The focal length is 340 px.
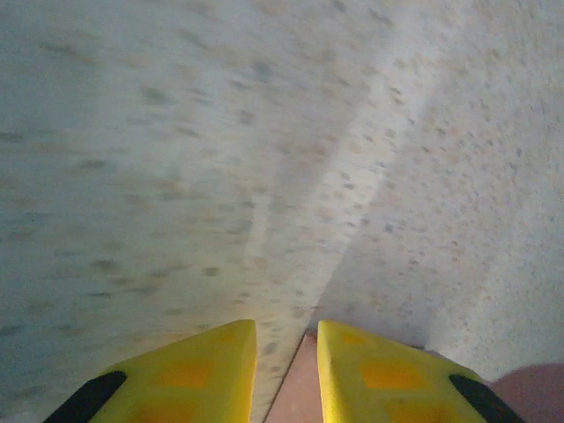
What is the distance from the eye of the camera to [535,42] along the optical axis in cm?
16.3

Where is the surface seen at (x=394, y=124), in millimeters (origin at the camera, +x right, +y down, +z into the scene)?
(39, -30, 118)

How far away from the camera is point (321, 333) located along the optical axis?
0.083m

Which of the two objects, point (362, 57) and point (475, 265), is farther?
point (475, 265)

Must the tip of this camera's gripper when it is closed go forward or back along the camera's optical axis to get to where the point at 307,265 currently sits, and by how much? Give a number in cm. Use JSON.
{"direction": "forward", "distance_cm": 1.9}

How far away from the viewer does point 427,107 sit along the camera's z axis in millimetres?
127

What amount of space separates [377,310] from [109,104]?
125 mm

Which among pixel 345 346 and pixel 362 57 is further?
pixel 362 57

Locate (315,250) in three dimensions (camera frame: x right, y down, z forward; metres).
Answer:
(0.011, 0.013, 0.112)

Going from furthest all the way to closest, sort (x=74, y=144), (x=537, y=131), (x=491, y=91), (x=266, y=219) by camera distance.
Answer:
(x=537, y=131)
(x=491, y=91)
(x=266, y=219)
(x=74, y=144)

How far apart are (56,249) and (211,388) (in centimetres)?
4.1

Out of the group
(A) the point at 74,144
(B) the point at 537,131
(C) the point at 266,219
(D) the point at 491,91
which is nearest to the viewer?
(A) the point at 74,144

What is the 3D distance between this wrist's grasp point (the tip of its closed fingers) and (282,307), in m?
0.018

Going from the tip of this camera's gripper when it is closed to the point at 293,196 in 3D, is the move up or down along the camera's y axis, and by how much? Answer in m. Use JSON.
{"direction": "up", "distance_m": 0.038}

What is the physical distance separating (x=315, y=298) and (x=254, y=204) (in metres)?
0.045

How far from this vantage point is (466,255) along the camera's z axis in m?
0.183

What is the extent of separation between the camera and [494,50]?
144 mm

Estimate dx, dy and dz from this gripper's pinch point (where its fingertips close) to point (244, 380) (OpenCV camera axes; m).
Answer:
(-0.009, 0.002, -0.019)

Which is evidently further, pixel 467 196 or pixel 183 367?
pixel 467 196

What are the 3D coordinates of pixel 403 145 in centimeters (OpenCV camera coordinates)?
(4.4, -2.4, 12.4)

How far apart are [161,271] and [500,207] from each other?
0.190m

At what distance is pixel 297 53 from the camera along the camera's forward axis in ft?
0.288

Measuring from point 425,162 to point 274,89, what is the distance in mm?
77

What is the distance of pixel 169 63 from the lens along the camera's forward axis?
70 millimetres

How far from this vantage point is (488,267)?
0.679 ft

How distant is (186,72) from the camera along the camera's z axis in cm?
7.3
